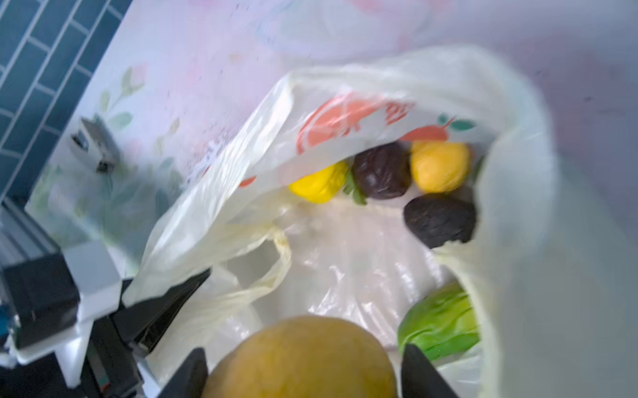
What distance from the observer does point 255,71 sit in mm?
447

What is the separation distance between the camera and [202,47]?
487mm

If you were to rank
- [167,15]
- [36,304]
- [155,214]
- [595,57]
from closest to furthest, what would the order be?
[36,304] → [595,57] → [155,214] → [167,15]

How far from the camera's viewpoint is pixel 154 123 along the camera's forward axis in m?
0.488

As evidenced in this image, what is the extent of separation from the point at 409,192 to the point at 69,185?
559 mm

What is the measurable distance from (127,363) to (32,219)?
51.3 centimetres

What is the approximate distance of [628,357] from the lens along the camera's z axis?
0.275 m

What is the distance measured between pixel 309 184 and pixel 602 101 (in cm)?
28.1

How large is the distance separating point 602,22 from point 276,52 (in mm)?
359

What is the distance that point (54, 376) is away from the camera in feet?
0.666

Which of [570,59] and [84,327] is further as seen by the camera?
[570,59]

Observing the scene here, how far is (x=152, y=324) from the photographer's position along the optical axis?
249 mm

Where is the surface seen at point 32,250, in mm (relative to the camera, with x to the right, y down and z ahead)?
(-478, 80, 508)

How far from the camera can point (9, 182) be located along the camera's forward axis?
1.854 ft

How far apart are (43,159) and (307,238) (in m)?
0.588

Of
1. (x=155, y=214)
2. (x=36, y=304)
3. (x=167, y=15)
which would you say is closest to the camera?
(x=36, y=304)

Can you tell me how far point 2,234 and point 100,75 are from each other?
32.0 centimetres

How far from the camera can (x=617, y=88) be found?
0.307 meters

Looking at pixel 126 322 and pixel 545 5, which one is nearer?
pixel 126 322

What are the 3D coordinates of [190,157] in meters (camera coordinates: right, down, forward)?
(-0.187, -0.056, 0.452)

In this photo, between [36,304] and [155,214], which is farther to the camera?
[155,214]

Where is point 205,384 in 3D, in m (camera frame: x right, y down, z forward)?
(-0.030, 0.046, 0.085)

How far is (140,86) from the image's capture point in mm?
516
